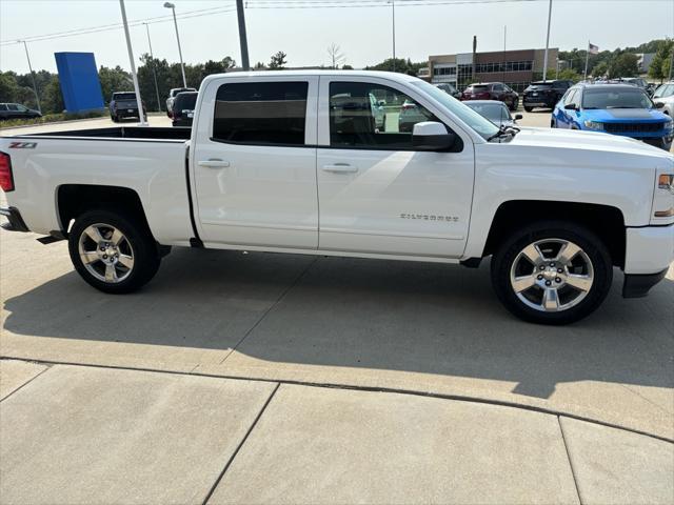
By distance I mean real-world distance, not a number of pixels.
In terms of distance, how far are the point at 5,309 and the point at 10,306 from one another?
0.25 feet

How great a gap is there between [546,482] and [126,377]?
264 centimetres

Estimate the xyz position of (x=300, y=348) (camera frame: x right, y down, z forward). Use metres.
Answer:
(-0.27, 0.71, 4.12)

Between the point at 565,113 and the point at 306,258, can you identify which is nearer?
the point at 306,258

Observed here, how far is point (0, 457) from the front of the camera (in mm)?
2963

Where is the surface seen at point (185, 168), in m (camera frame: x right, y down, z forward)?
(-1.29, -0.72, 4.76)

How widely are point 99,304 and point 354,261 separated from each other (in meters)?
2.62

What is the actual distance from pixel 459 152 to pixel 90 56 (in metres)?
49.3

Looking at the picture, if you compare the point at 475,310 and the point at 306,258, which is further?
the point at 306,258

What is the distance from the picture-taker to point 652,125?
10.9 metres

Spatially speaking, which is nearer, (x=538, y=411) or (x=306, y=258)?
(x=538, y=411)

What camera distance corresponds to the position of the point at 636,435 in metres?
2.97

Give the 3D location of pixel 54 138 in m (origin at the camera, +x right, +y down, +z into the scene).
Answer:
(-2.58, -1.04, 5.07)

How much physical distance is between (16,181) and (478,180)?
4180 millimetres

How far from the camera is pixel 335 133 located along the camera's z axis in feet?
14.9

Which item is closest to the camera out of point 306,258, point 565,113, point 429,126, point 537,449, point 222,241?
point 537,449

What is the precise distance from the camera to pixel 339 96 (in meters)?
4.56

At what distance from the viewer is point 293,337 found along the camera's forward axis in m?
4.31

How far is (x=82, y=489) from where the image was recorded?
2.68 m

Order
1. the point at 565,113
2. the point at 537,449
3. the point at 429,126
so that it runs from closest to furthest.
the point at 537,449
the point at 429,126
the point at 565,113

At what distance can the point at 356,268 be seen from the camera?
19.4ft

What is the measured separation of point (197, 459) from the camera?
2.87 m

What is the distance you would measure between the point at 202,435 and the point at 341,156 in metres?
2.40
